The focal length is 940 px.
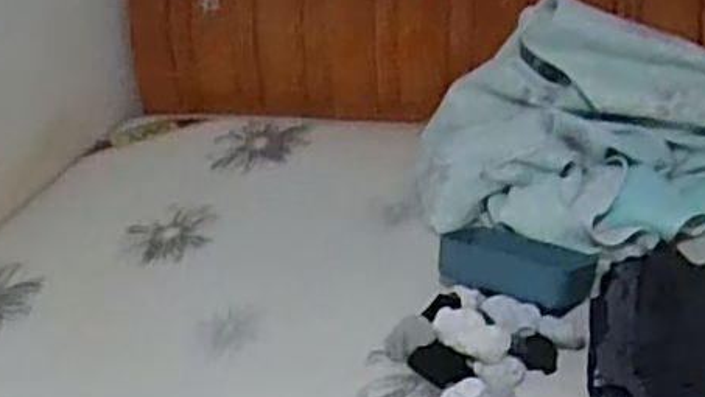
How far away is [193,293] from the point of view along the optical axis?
1.75m

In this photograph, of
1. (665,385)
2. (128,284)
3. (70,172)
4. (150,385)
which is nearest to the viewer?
(665,385)

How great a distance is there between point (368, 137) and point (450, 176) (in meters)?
0.39

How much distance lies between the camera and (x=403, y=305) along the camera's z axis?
161.8cm

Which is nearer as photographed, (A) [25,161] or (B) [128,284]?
(B) [128,284]

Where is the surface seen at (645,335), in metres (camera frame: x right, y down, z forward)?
(0.434, 0.203, 1.406)

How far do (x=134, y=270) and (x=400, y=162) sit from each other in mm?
597

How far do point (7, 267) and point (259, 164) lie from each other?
1.922ft

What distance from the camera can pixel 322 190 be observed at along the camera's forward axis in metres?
1.96

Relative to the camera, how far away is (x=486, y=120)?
1.92m

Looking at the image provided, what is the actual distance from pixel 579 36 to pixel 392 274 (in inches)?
25.54

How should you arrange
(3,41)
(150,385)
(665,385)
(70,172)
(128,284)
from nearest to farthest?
(665,385) → (150,385) → (128,284) → (3,41) → (70,172)

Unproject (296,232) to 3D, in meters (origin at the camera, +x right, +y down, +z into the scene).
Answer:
(-0.111, 0.068, 1.860)

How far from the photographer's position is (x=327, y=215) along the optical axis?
6.187ft

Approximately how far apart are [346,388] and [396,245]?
1.123 feet

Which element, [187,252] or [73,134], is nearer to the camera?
[187,252]

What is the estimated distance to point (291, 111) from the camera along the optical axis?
2325 millimetres

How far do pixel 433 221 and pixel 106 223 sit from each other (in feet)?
2.25

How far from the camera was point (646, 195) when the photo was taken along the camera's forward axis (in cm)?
186.4

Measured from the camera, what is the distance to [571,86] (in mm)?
1859

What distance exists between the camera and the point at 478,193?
5.920 feet

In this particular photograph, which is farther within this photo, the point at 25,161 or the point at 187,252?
the point at 25,161

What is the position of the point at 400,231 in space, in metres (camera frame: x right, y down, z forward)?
(0.091, 0.062, 1.784)
